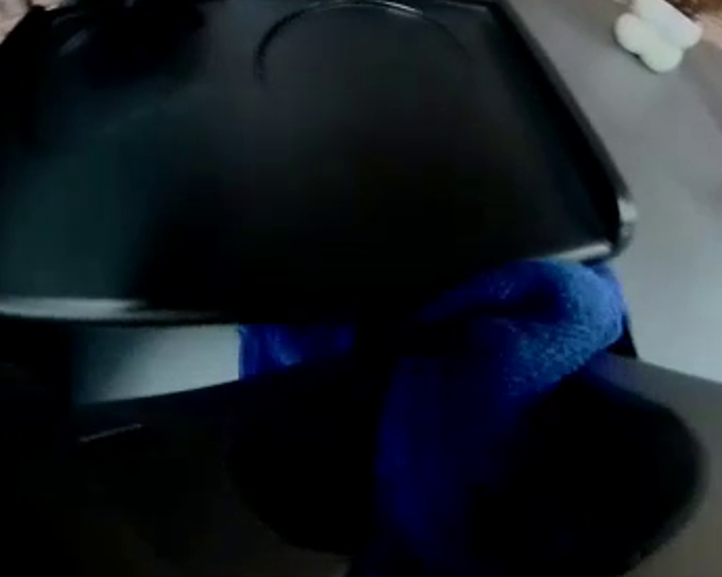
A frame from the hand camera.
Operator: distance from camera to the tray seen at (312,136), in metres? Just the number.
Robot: 0.088
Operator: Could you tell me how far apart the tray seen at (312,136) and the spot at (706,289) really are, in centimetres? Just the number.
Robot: 27.2
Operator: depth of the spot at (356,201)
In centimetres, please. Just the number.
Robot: 8.3
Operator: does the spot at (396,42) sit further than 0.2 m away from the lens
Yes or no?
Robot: no
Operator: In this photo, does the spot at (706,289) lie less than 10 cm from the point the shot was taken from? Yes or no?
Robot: no
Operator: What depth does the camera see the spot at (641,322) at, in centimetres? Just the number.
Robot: 14.6
